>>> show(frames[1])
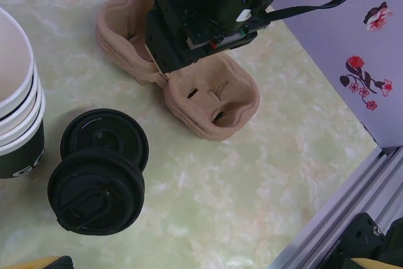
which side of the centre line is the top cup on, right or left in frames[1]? Left.
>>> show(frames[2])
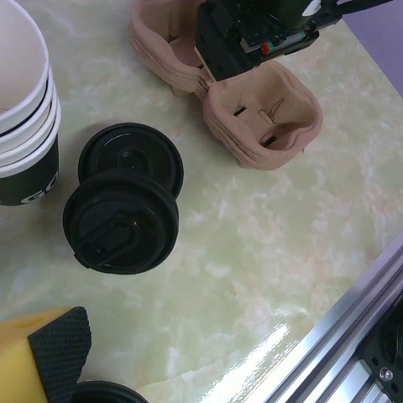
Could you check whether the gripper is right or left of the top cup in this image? Right.
